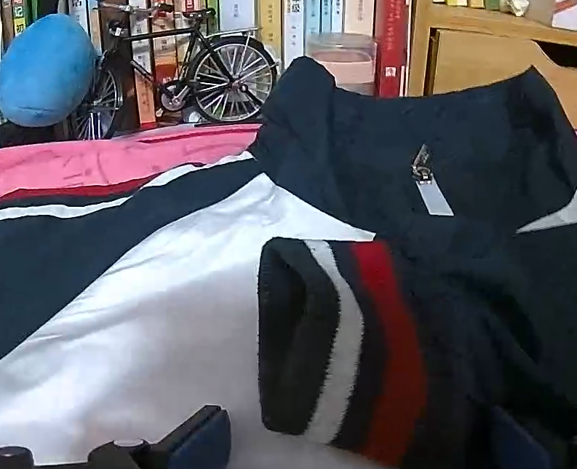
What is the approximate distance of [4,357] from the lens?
0.180 m

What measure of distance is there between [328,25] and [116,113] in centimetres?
16.5

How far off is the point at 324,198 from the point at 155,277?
0.289 ft

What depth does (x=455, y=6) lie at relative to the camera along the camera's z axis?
392 mm

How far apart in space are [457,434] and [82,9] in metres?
0.361

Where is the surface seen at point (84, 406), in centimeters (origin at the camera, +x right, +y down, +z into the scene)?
(-6.8, 5.3, 16.2)

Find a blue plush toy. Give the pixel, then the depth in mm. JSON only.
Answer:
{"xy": [45, 66], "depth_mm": 313}

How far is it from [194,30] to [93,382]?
0.909 ft

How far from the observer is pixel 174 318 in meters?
0.198

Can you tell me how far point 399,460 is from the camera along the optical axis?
139 mm

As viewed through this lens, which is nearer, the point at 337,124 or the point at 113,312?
the point at 113,312

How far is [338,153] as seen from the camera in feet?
0.924

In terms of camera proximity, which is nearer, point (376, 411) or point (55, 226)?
point (376, 411)

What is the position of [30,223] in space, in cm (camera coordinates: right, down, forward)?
(-13.0, -0.8, 25.1)

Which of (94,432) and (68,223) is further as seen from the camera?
(68,223)

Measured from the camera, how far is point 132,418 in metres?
0.158

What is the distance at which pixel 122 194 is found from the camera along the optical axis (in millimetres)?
275

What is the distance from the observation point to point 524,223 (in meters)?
0.244

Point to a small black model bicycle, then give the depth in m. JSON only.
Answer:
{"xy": [190, 62], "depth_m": 0.381}
